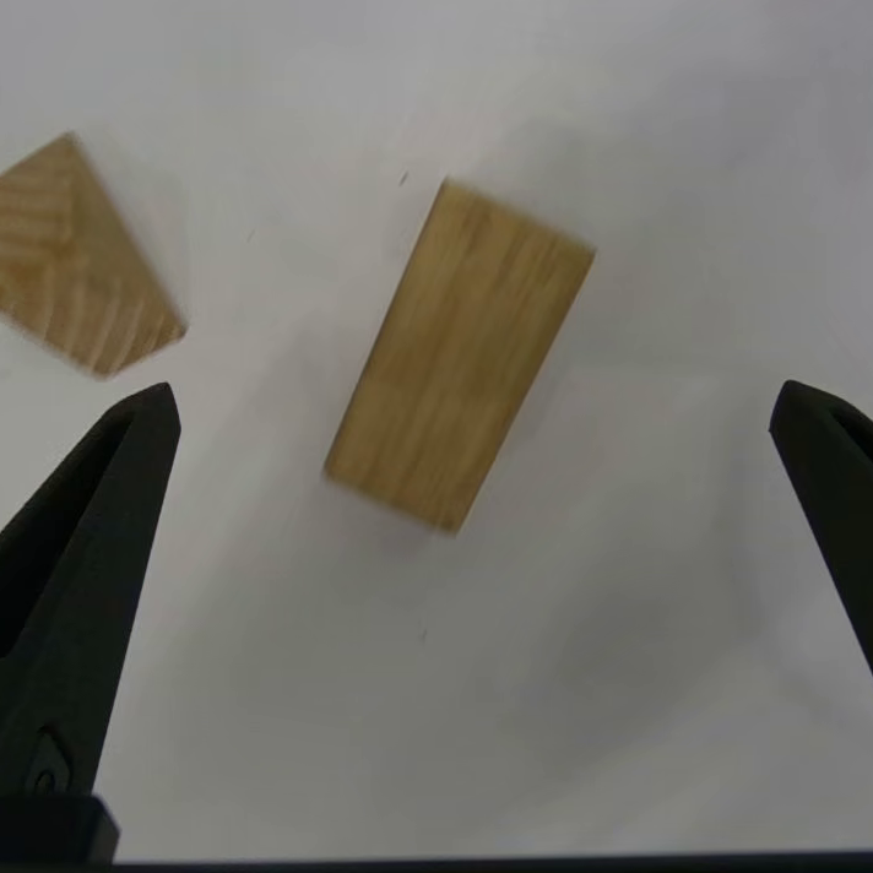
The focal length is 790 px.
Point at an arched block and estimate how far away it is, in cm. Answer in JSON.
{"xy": [457, 353], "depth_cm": 14.1}
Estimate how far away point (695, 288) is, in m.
0.163
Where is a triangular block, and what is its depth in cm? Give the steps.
Pixel: (68, 260)
Edges: (1, 174), (119, 372)
Apparent size = √((119 − 1)² + (372 − 174)²) = 230 px
Physical size ≈ 4.7 cm
Depth = focal length × physical size / apparent size = 790 × 4.7 / 230 = 16.1 cm
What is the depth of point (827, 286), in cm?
16.0
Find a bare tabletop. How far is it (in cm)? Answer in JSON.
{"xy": [736, 174], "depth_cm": 15.5}
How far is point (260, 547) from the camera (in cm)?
19.1
